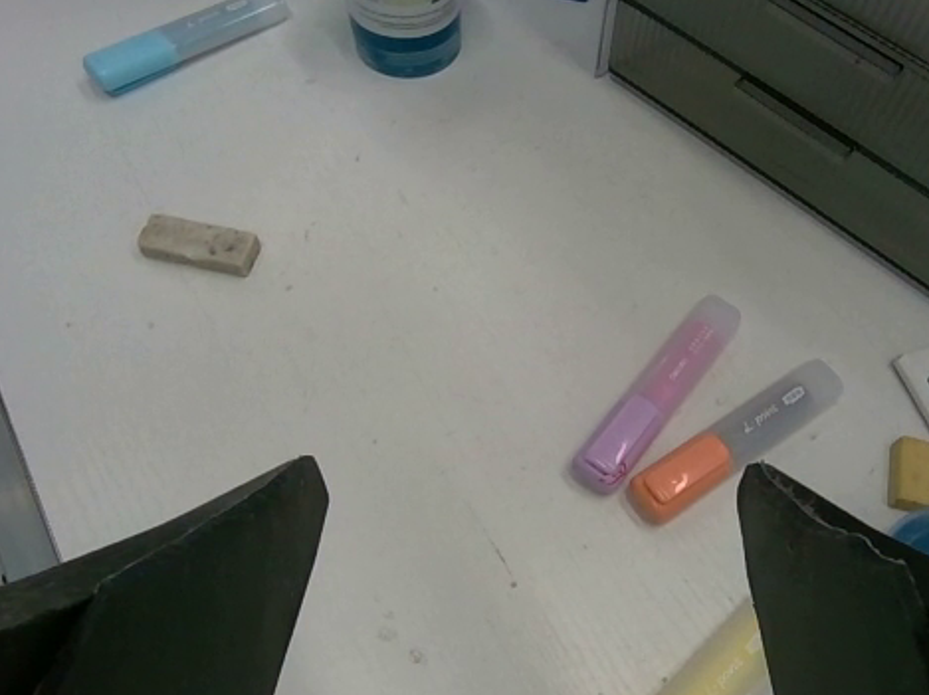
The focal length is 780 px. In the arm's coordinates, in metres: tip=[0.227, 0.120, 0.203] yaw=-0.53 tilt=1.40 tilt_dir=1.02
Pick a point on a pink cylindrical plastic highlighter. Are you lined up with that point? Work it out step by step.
Pink cylindrical plastic highlighter: pixel (634, 422)
Spot straight below the gripper: (500, 661)
Offset right in the picture ≈ 0.055 m
Offset up in the picture ≈ 0.100 m
Picture right, in the arm's axes = (cos(yaw), sin(yaw)) = (cos(-0.53), sin(-0.53)) = (0.863, -0.506)
Picture up, in the arm's axes = (-sin(yaw), cos(yaw)) = (0.506, 0.863)
Move = offset right × picture right + offset up × picture up = 0.055 × (0.863, -0.506) + 0.100 × (0.506, 0.863) = (0.098, 0.058) m
Target = tip + move = (0.227, 0.120) + (0.098, 0.058) = (0.325, 0.178) m
Distance to move = √(0.098² + 0.058²) = 0.114 m
Lined up (within 0.02 m)? 0.114 ≥ 0.02, so no
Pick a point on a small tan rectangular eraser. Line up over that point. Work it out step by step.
Small tan rectangular eraser: pixel (226, 250)
Spot straight below the gripper: (500, 661)
Offset right in the picture ≈ -0.142 m
Offset up in the picture ≈ 0.188 m
Picture right, in the arm's axes = (cos(yaw), sin(yaw)) = (cos(-0.53), sin(-0.53)) = (0.863, -0.506)
Picture up, in the arm's axes = (-sin(yaw), cos(yaw)) = (0.506, 0.863)
Move = offset right × picture right + offset up × picture up = -0.142 × (0.863, -0.506) + 0.188 × (0.506, 0.863) = (-0.027, 0.234) m
Target = tip + move = (0.227, 0.120) + (-0.027, 0.234) = (0.200, 0.354) m
Distance to move = √((-0.027)² + 0.234²) = 0.236 m
Lined up already (within 0.02 m)? 0.236 ≥ 0.02, so no
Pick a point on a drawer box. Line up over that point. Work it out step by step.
Drawer box: pixel (727, 105)
Spot straight below the gripper: (500, 661)
Offset right in the picture ≈ 0.109 m
Offset up in the picture ≈ 0.281 m
Picture right, in the arm's axes = (cos(yaw), sin(yaw)) = (cos(-0.53), sin(-0.53)) = (0.863, -0.506)
Picture up, in the arm's axes = (-sin(yaw), cos(yaw)) = (0.506, 0.863)
Move = offset right × picture right + offset up × picture up = 0.109 × (0.863, -0.506) + 0.281 × (0.506, 0.863) = (0.236, 0.187) m
Target = tip + move = (0.227, 0.120) + (0.236, 0.187) = (0.463, 0.307) m
Distance to move = √(0.236² + 0.187²) = 0.301 m
Lined up already (within 0.02 m)? 0.301 ≥ 0.02, so no
